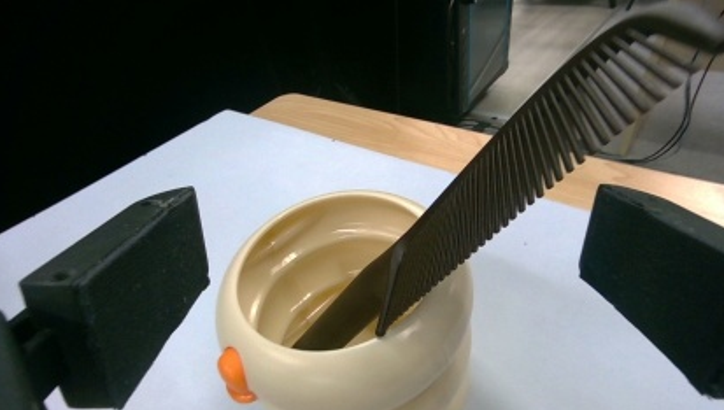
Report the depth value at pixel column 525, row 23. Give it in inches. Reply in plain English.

Seen from the camera, pixel column 525, row 23 lies at a depth of 100.7 in.

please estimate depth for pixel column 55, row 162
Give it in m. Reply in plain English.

In camera coordinates, pixel column 55, row 162 has a depth of 0.966 m.

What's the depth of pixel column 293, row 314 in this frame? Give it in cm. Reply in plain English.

In camera coordinates, pixel column 293, row 314 has a depth of 19.0 cm.

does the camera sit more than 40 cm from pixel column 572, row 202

No

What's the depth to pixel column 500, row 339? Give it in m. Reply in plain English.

Pixel column 500, row 339 lies at roughly 0.215 m from the camera.

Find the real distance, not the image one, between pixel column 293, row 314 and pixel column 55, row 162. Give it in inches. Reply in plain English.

The 3D distance between pixel column 293, row 314 and pixel column 55, row 162 comes to 42.8 in.

